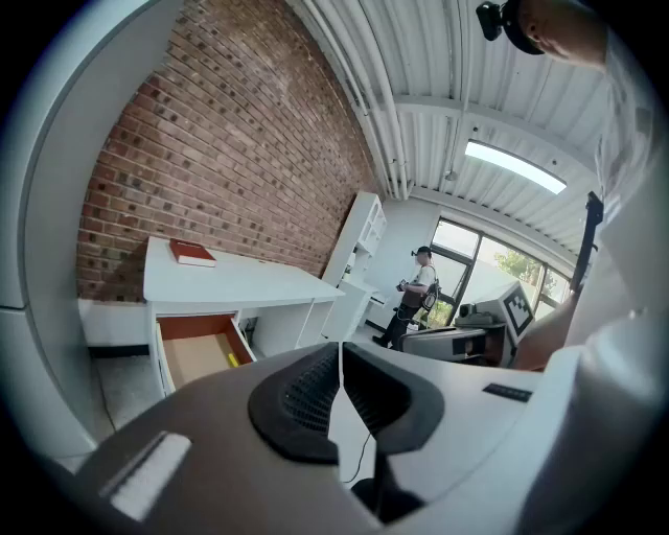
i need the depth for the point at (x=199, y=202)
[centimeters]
68.8 cm

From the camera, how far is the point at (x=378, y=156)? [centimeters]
200.8 cm

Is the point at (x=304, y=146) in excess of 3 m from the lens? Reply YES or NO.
NO

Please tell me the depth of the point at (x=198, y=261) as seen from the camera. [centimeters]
53.9 cm

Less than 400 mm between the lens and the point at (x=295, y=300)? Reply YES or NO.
NO

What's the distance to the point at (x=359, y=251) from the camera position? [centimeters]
233.6 cm

